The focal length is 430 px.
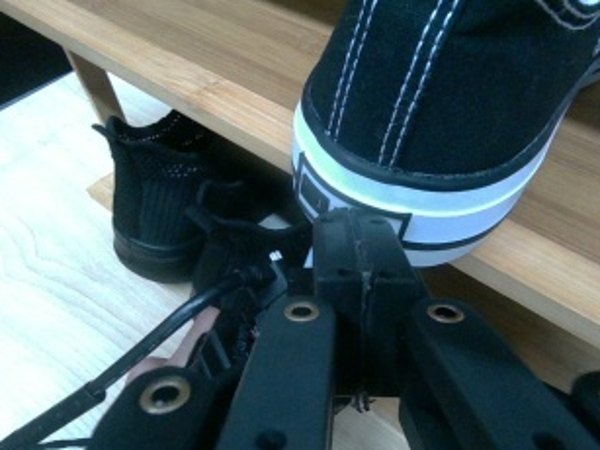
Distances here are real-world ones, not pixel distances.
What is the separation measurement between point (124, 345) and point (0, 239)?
15.7 cm

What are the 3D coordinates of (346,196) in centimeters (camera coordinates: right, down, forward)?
(1.3, -0.8, 11.3)

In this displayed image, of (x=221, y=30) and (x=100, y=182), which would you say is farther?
(x=100, y=182)

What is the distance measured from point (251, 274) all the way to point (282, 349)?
0.124 m

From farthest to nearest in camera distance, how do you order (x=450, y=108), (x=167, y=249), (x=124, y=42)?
(x=167, y=249)
(x=124, y=42)
(x=450, y=108)

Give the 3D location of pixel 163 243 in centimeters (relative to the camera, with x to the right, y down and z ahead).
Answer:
(-9.3, 1.3, 29.1)

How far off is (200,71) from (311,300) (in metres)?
0.136

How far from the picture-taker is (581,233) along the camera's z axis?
13.6cm

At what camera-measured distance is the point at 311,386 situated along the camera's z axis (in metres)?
0.058

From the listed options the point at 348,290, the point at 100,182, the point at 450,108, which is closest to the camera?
the point at 348,290

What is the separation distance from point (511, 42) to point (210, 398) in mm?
98

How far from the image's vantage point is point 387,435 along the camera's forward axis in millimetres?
267

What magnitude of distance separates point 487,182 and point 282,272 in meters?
0.105

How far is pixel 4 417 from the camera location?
274mm

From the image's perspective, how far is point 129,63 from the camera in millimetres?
184

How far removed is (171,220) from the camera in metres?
0.282

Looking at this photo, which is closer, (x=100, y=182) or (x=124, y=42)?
(x=124, y=42)

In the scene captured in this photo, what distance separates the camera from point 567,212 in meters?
0.141

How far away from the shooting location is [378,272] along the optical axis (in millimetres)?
81

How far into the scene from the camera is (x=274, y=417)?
5.3 centimetres

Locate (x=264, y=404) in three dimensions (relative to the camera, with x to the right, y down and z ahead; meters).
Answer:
(-0.005, 0.023, 0.055)

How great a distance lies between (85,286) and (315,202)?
26.6 centimetres

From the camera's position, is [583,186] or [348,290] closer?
[348,290]
